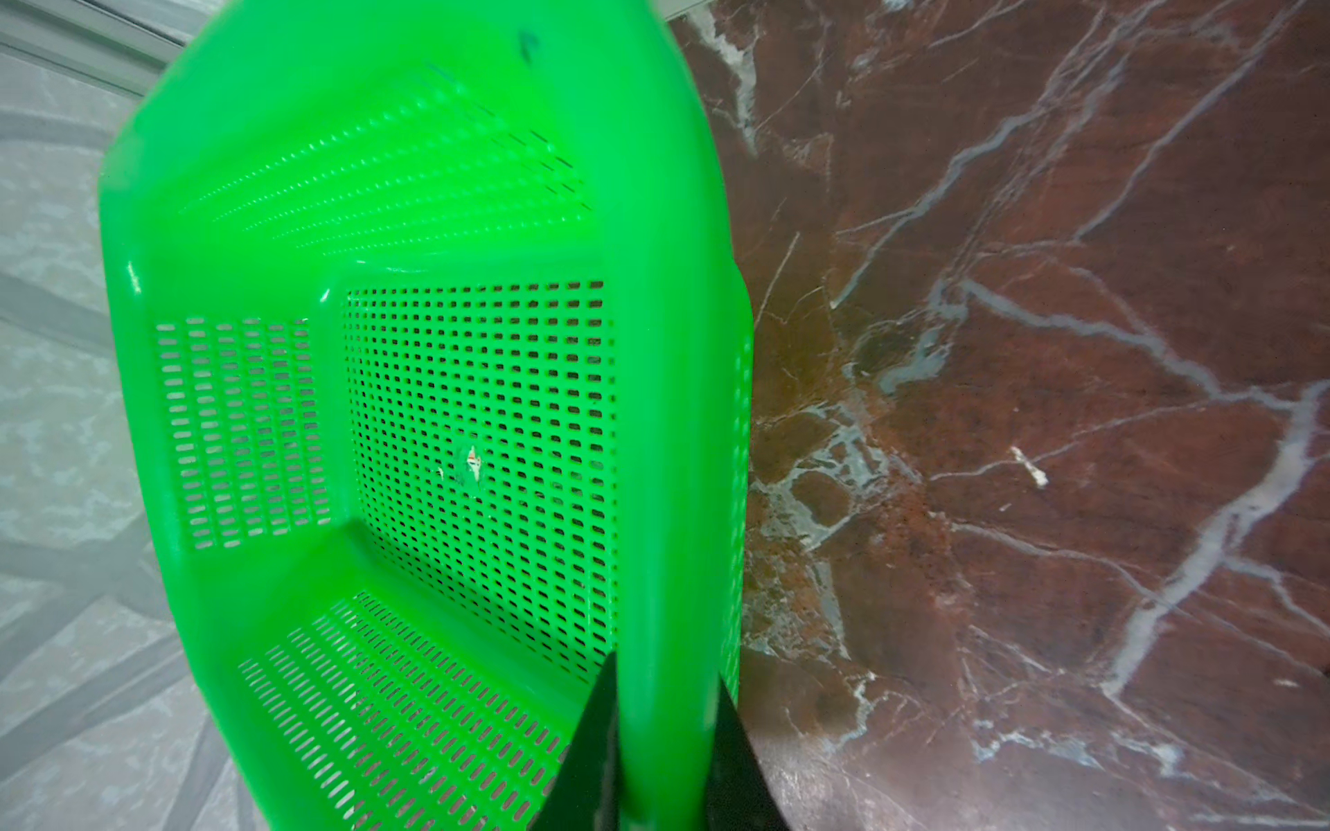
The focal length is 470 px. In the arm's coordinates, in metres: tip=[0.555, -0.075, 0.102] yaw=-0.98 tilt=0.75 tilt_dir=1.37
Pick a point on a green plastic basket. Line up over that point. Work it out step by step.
Green plastic basket: at (431, 316)
Where the gripper would land: (793, 571)
Error right in the picture ~ -0.160 m
Error up in the picture ~ 0.100 m
Picture right, in the arm's axes = (cos(yaw), sin(yaw)) = (cos(-0.98), sin(-0.98)) = (0.557, -0.830)
Picture up, in the arm's axes = (-sin(yaw), cos(yaw)) = (0.830, 0.557)
Move = error right * picture right + error up * picture up = -0.160 * (0.557, -0.830) + 0.100 * (0.830, 0.557) = (-0.006, 0.189) m
Target = tip + move = (0.555, -0.075) + (-0.006, 0.189) = (0.549, 0.114) m
Length of the move = sqrt((-0.006)**2 + 0.189**2) = 0.189 m
Lined up before moving (within 0.02 m)? 0.189 >= 0.02, so no
